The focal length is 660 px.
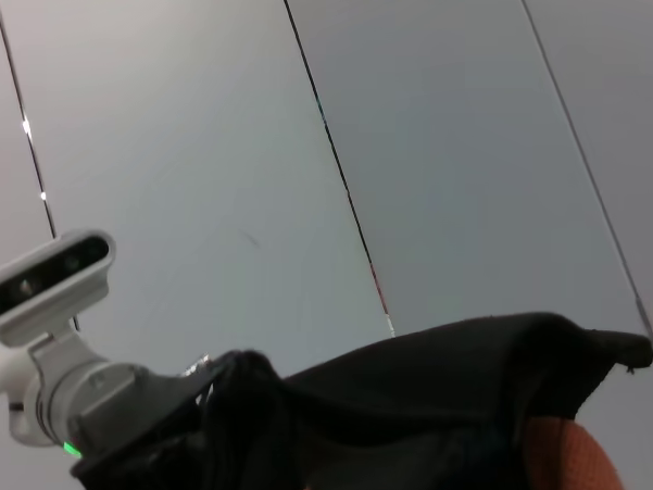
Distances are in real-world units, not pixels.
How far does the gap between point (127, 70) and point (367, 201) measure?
37.2cm

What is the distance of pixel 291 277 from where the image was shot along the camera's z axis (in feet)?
2.994

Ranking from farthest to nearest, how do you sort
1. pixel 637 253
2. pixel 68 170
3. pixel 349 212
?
pixel 349 212 > pixel 68 170 > pixel 637 253

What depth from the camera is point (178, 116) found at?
2.930ft

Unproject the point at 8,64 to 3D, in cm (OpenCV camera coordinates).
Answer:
(-38.2, -21.7, 80.2)

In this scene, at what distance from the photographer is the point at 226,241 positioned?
0.879m

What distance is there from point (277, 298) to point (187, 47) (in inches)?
14.69

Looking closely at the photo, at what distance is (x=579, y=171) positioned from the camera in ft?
2.229

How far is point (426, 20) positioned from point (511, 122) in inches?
6.96

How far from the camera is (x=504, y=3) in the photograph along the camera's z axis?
71.1cm

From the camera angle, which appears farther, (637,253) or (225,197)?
(225,197)

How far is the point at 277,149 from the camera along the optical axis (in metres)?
0.956

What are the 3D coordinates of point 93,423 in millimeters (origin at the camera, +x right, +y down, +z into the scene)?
(-129, 99, 368)

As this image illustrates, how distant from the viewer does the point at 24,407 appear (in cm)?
45.0

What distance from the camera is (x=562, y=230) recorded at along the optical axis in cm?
71.1

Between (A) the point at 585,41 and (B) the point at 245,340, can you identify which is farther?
(B) the point at 245,340

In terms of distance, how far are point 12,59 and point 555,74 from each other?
0.630 meters

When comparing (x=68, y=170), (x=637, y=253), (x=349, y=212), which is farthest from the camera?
(x=349, y=212)

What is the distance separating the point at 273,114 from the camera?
3.171ft

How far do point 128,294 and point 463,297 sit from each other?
0.418 metres

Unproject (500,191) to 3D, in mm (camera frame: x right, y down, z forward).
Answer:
(203, -62, 769)

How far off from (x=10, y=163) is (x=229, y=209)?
26.8cm

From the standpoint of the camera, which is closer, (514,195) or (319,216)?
(514,195)
